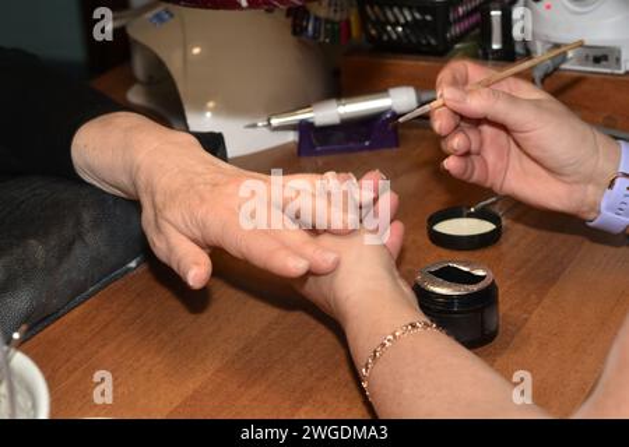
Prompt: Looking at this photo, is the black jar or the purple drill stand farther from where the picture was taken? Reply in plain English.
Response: The farther one is the purple drill stand.

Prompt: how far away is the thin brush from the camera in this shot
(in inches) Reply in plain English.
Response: I'd say 46.7 in.

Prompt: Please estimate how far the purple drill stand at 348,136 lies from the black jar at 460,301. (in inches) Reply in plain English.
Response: I get 13.6 in.

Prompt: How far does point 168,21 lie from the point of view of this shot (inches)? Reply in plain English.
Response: Depth: 55.6 in.

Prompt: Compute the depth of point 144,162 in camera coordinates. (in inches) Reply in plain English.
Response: Roughly 44.8 in from the viewpoint.

